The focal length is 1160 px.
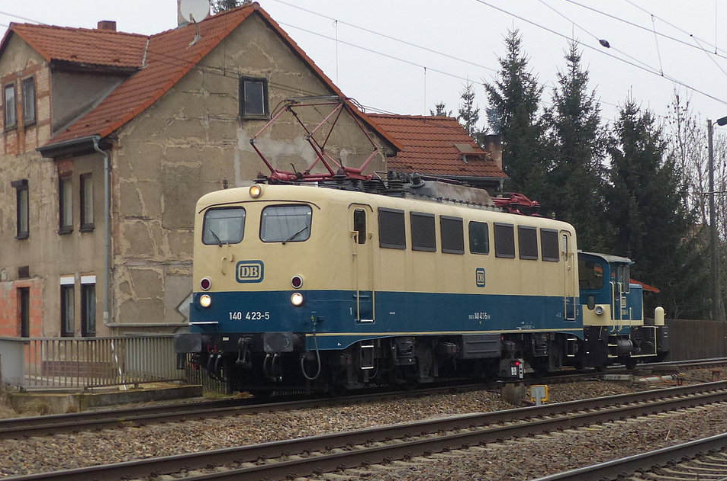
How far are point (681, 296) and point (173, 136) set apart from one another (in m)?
23.7

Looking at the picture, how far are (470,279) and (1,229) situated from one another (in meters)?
14.6

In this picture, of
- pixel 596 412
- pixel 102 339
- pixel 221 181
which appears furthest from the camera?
pixel 221 181

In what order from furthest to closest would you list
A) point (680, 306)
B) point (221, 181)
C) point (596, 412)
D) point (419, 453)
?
1. point (680, 306)
2. point (221, 181)
3. point (596, 412)
4. point (419, 453)

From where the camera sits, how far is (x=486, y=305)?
21.8 m

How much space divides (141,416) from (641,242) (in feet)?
100

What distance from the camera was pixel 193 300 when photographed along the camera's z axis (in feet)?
61.6

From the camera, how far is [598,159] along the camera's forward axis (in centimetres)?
4927

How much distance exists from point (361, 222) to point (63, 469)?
25.8 ft

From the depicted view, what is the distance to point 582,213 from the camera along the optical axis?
42.7m

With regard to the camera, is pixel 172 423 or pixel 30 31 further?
pixel 30 31

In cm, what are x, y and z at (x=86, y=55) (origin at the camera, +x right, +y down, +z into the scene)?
(-693, -464, 2898)

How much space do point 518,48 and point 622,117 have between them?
6699mm

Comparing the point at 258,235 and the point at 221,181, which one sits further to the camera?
the point at 221,181

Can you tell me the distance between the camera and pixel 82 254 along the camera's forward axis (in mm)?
26647

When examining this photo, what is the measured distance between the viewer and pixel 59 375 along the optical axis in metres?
19.4

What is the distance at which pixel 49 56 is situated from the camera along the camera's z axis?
2796 cm

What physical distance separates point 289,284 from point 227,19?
1259cm

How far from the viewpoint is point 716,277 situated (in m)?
40.5

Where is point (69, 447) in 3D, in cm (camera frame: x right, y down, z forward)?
(-324, 228, 1281)

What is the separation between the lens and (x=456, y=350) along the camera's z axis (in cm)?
2083

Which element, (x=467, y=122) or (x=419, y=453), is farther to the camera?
(x=467, y=122)

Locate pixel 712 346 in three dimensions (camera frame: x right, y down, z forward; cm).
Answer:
(1242, 378, 4180)
